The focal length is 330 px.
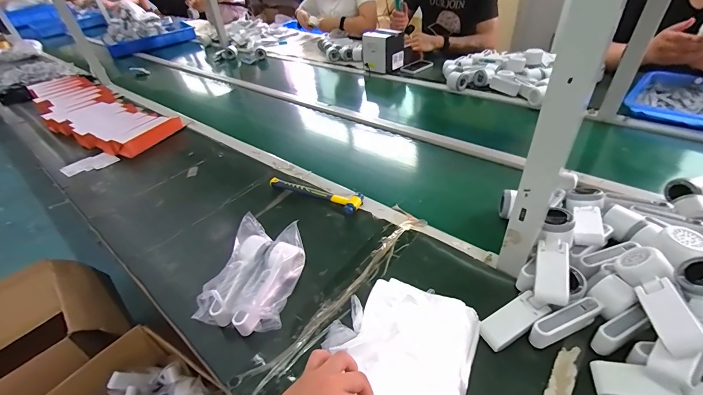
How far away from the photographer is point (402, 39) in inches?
51.96

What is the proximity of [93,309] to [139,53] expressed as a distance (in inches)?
62.88

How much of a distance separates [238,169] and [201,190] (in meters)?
0.113

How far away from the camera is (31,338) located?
103.2 cm

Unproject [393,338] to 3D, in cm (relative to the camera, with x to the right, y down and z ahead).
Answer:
(5.4, 18.3, 42.4)

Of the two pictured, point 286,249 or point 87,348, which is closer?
point 286,249

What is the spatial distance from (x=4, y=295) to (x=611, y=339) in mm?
1613

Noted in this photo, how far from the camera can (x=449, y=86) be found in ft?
3.825

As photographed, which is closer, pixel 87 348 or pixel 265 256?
pixel 265 256

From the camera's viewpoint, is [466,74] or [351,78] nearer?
[466,74]

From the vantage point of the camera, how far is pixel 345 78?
215.2 centimetres

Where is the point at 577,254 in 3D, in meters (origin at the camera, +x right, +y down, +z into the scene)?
(0.373, 0.094, 0.539)

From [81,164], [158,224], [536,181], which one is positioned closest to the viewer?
[536,181]

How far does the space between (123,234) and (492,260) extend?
0.777 metres

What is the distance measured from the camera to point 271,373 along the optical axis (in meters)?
0.467

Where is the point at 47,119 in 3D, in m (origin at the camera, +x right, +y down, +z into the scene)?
(-1.104, -0.283, 1.181)

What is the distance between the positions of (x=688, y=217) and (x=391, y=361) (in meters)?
0.584

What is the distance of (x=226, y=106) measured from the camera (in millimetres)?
1567

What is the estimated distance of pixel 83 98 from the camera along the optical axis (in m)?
1.342

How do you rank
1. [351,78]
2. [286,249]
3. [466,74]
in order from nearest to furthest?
1. [286,249]
2. [466,74]
3. [351,78]

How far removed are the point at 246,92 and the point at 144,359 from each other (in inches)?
44.02

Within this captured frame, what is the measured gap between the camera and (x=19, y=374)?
82.0cm

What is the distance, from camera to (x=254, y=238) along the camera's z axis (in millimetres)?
605
